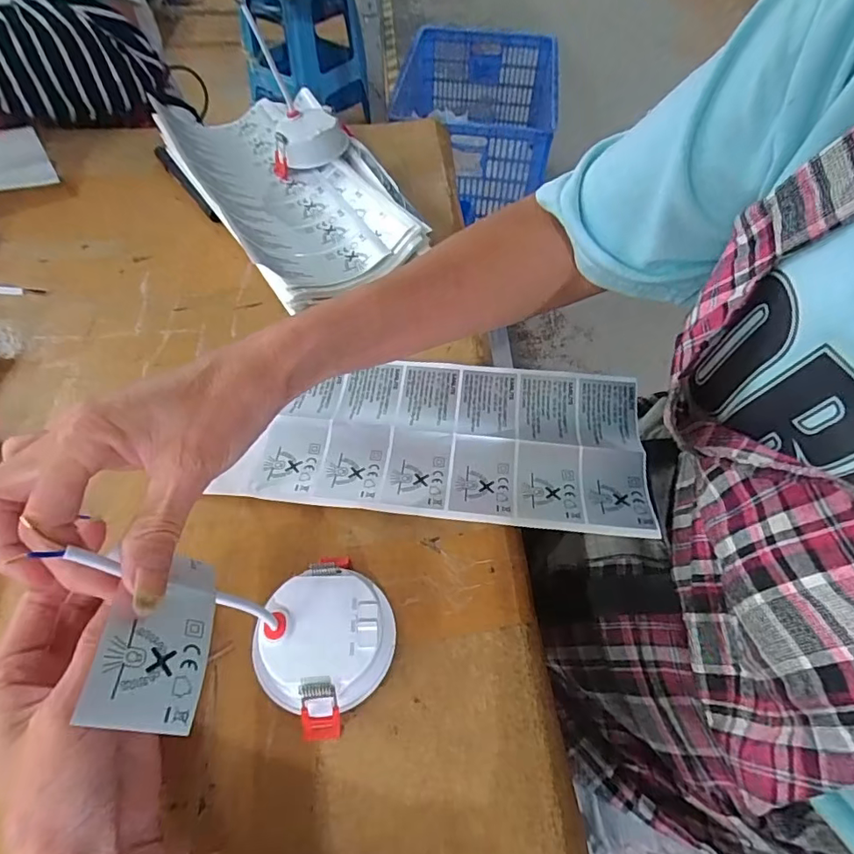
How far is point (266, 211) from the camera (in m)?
0.456
